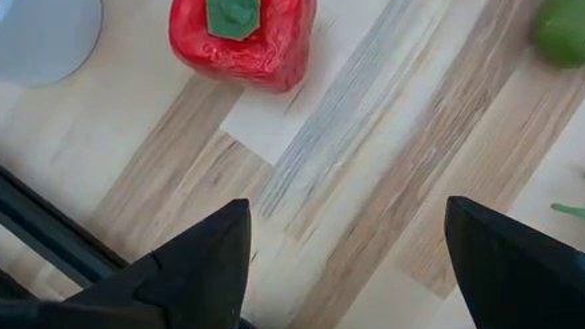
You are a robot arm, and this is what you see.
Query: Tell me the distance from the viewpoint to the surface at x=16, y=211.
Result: 270 mm
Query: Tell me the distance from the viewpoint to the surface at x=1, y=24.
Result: 212 mm
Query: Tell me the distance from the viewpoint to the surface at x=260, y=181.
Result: 271 mm
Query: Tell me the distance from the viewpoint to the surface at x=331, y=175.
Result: 266 mm
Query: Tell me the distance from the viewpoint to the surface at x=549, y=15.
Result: 225 mm
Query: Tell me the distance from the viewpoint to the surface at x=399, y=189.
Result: 262 mm
